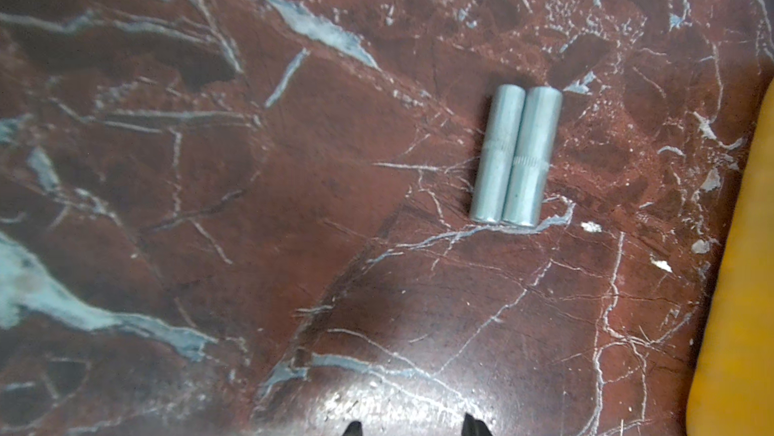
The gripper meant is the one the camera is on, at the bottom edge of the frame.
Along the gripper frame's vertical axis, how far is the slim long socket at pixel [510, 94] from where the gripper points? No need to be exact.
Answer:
The up/down offset of the slim long socket at pixel [510, 94] from the tool axis, in the gripper's frame, is 78 mm up.
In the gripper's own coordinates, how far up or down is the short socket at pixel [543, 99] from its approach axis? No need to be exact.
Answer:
The up/down offset of the short socket at pixel [543, 99] from the tool axis, in gripper coordinates, is 77 mm up.
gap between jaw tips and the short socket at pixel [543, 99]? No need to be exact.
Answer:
Around 113 mm to the short socket at pixel [543, 99].
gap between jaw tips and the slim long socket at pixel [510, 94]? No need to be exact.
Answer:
Around 109 mm to the slim long socket at pixel [510, 94].
